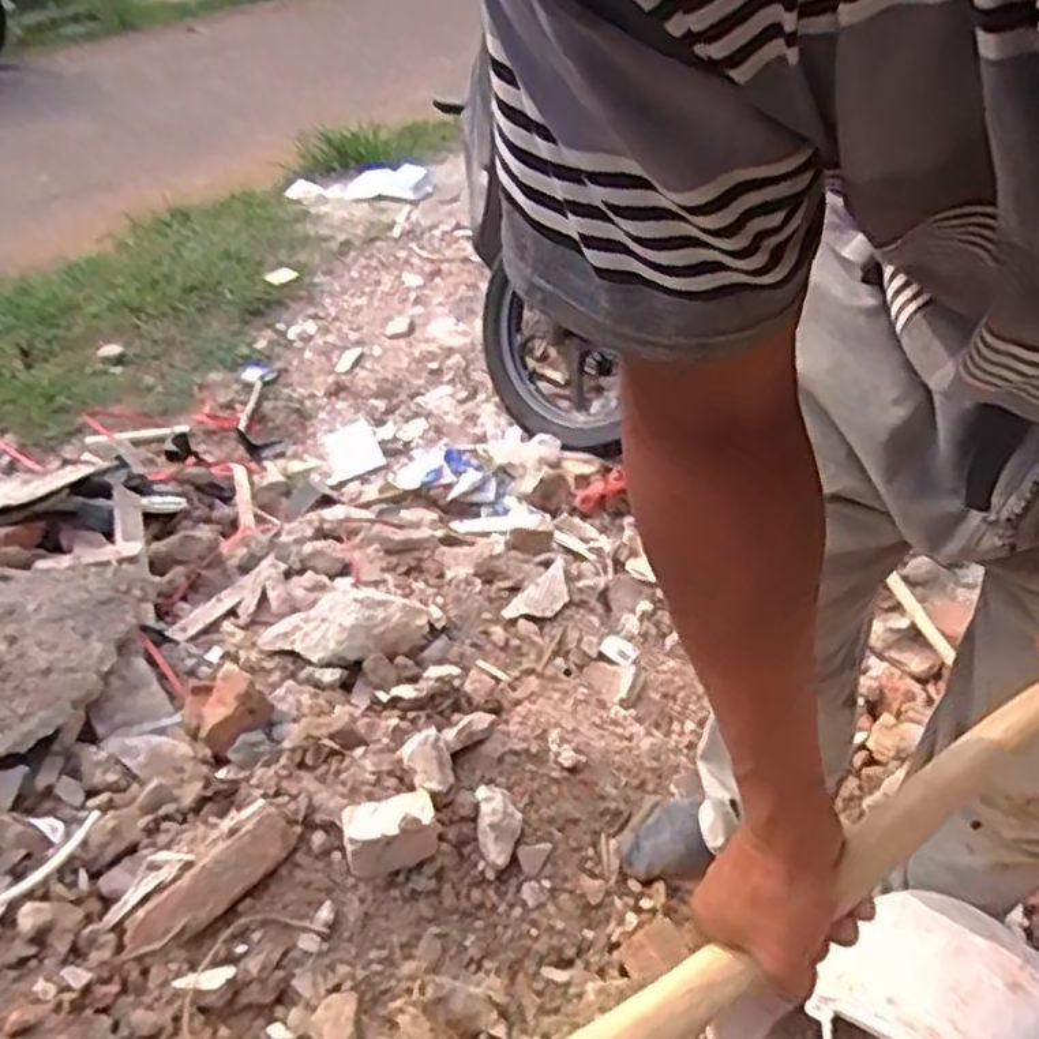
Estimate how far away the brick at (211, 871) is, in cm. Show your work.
Endpoints: (128, 959), (287, 812)
Physical size ≈ 19.4 cm
Size in pixels = √((287 − 128)² + (959 − 812)²) = 217 px
Focal length ≈ 870 px
Distance = focal length × physical size / size in pixels = 870 × 19.4 / 217 = 77.8 cm
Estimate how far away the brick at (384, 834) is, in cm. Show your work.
Endpoints: (344, 848), (439, 824)
Physical size ≈ 9.5 cm
Size in pixels = √((439 − 344)² + (848 − 824)²) = 98 px
Distance = focal length × physical size / size in pixels = 870 × 9.5 / 98 = 84.3 cm
